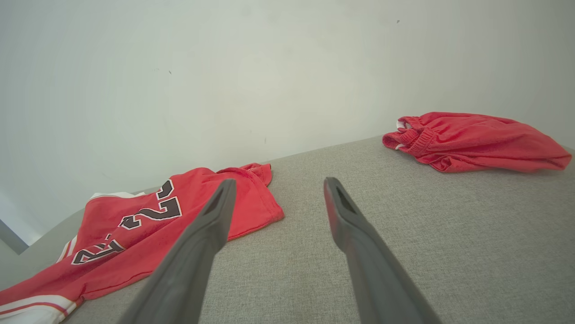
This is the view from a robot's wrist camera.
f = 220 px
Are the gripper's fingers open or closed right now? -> They're open.
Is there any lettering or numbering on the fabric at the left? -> Yes, there is.
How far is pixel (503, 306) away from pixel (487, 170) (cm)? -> Roughly 18.6 centimetres.
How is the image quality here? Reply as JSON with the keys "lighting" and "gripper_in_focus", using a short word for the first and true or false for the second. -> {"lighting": "dim", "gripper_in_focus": false}
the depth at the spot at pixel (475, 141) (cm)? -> Roughly 27.0 centimetres.
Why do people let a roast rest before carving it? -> Resting helps the meat hold on to its juices when it is cut.
